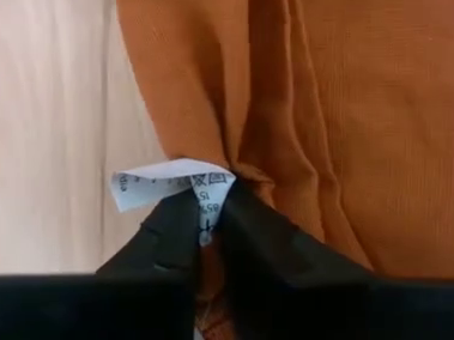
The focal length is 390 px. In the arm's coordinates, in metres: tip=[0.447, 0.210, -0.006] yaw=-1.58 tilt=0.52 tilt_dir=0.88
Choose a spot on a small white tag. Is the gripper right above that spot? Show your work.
Small white tag: at (173, 187)
Where the gripper would land: (212, 191)
Error right in the picture ≈ -0.004 m
Error up in the picture ≈ 0.004 m
Picture right, in the arm's axes = (cos(yaw), sin(yaw)) = (cos(-1.58), sin(-1.58)) = (-0.009, -1.000)
Picture up, in the arm's axes = (-sin(yaw), cos(yaw)) = (1.000, -0.009)
Move = error right * picture right + error up * picture up = -0.004 * (-0.009, -1.000) + 0.004 * (1.000, -0.009) = (0.004, 0.004) m
Goal = tip + move = (0.447, 0.210) + (0.004, 0.004) = (0.451, 0.214) m
Length of the move = sqrt(0.004^2 + 0.004^2) = 0.006 m
Lined up (within 0.02 m)? 0.006 < 0.02, so yes
